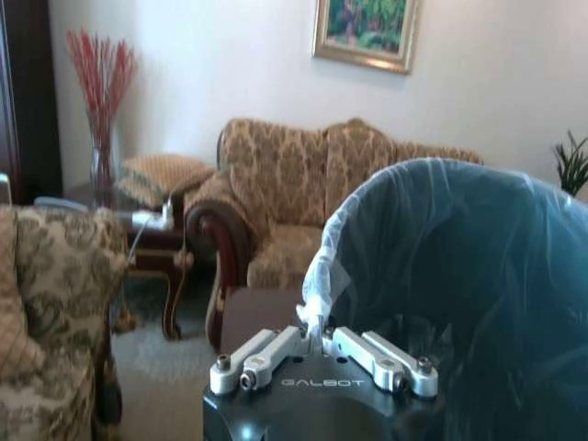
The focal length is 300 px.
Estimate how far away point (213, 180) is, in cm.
183.9
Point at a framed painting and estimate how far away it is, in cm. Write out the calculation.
Location: (366, 32)
Edge pixels: (315, 28), (414, 37)
Size in pixels = sqrt((414 - 315)**2 + (37 - 28)**2) = 99 px
Physical size ~ 80.1 cm
Distance = focal length * physical size / size in pixels = 300 * 80.1 / 99 = 242.7 cm
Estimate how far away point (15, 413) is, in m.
0.653
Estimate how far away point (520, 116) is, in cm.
265.0
